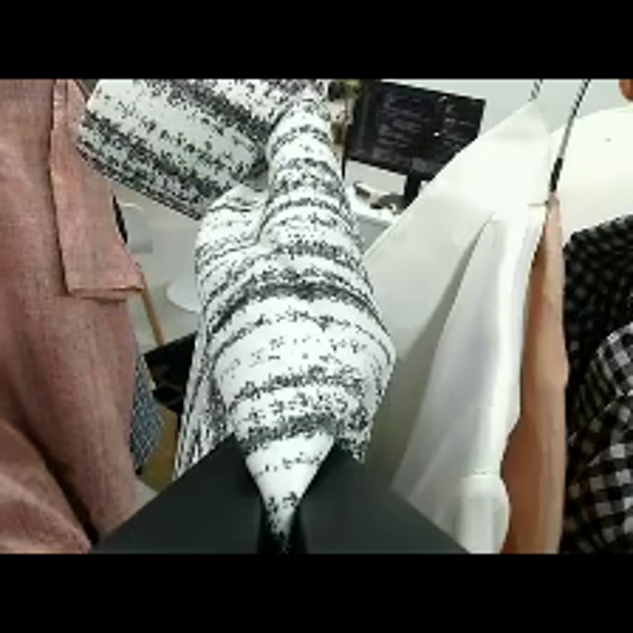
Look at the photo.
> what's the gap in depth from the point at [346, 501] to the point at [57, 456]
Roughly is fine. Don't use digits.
one thousand sixteen millimetres
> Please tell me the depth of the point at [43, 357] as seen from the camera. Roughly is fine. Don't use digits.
one thousand seventy-eight millimetres
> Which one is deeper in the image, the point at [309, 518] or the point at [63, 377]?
the point at [63, 377]
